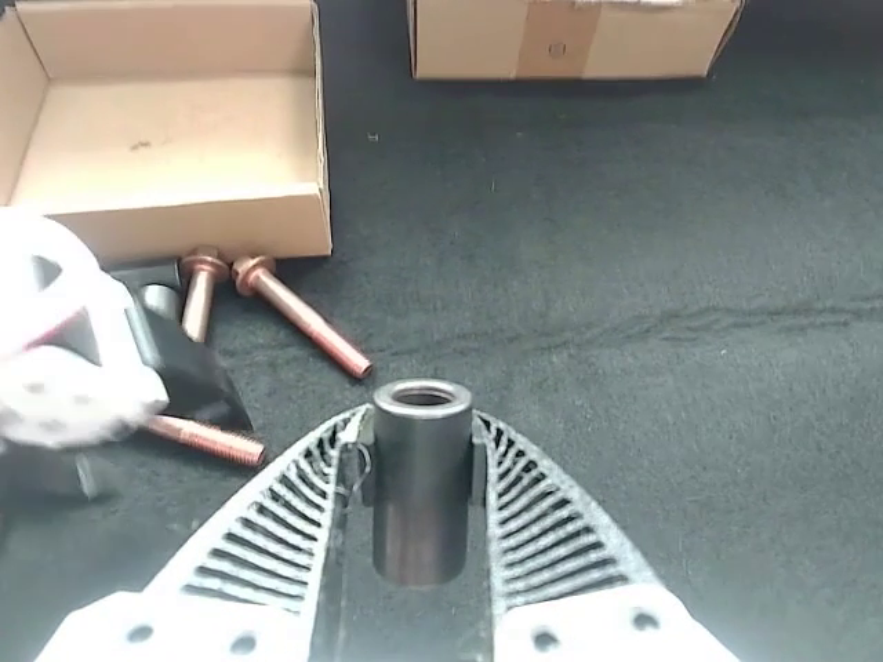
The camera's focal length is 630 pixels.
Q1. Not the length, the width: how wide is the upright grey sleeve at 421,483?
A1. 0.8 in

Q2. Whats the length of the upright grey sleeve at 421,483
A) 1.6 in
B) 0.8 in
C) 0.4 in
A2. A) 1.6 in

